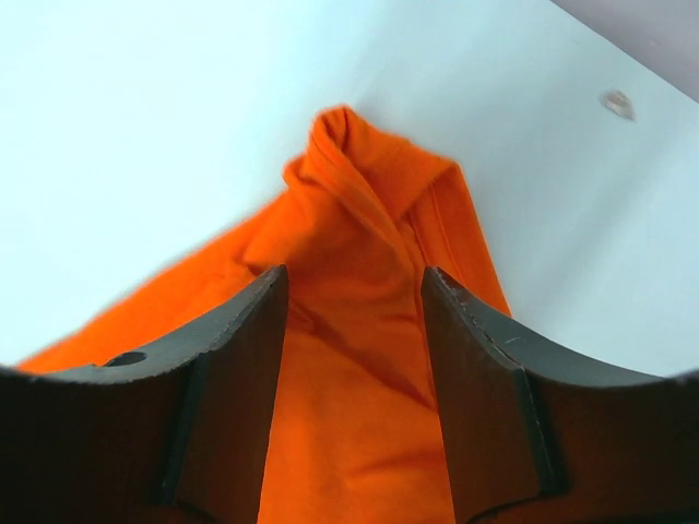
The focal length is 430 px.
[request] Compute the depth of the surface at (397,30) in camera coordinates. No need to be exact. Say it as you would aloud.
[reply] twenty-one centimetres
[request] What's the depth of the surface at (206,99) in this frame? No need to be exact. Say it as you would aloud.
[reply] twenty centimetres
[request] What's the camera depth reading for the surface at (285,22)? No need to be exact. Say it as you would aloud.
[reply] twenty-one centimetres
